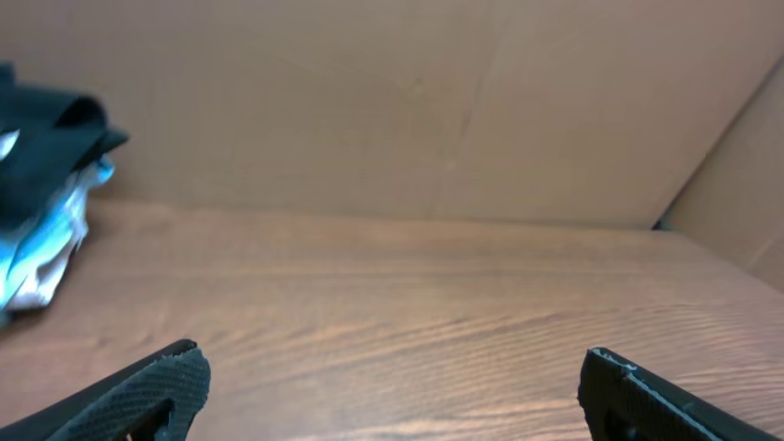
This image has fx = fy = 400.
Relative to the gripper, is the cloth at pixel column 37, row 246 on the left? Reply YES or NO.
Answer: YES
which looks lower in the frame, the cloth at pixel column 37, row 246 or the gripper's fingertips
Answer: the gripper's fingertips
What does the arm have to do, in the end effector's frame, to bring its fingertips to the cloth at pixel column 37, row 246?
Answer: 29.1 cm left, 8.8 cm down, 20.8 cm forward
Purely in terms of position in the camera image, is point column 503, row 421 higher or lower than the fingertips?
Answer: lower
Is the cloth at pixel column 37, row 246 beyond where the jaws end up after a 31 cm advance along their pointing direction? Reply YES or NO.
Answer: NO
